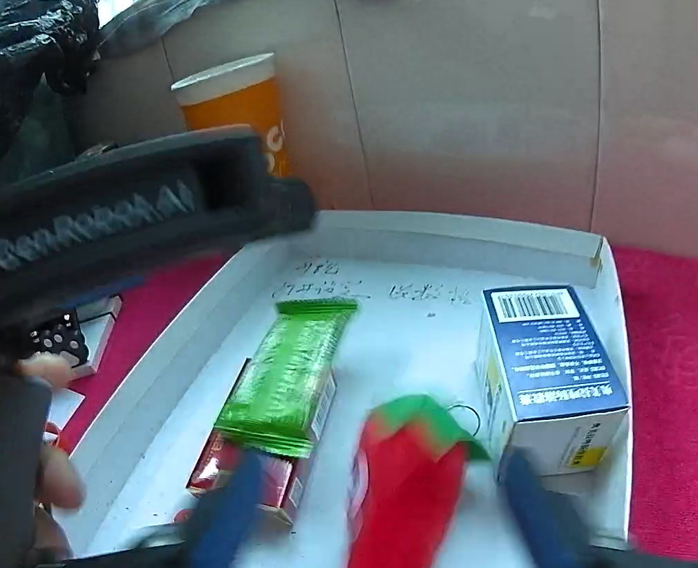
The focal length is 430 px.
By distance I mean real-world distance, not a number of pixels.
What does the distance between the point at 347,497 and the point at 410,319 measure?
0.13 metres

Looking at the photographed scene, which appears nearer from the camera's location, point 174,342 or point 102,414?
point 102,414

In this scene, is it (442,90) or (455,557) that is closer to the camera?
(455,557)

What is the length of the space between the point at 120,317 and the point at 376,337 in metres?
0.24

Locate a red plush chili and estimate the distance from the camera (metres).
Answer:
(400, 523), 0.132 metres

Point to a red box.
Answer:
(215, 461)

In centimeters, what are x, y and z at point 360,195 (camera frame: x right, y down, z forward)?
(1.0, -8.3, 39.4)

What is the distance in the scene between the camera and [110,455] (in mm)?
202

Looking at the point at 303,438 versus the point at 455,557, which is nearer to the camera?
the point at 455,557

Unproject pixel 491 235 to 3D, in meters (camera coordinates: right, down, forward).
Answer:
(0.098, -0.036, 0.285)

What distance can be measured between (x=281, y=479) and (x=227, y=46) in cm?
36.8

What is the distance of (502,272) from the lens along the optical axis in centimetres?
29.1

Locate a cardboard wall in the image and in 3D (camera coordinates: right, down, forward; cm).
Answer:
(524, 80), at (12.5, -15.6, 27.3)

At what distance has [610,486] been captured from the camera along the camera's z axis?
0.437 ft

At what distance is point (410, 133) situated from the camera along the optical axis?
0.34m

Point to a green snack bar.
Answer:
(294, 371)

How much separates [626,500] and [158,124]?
51.9 cm

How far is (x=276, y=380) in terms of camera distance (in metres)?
0.20

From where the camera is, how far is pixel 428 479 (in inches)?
5.50

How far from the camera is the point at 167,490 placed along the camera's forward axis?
0.20 metres

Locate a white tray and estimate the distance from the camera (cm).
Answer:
[618,343], 18.0 cm

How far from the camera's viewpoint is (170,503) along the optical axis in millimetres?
192
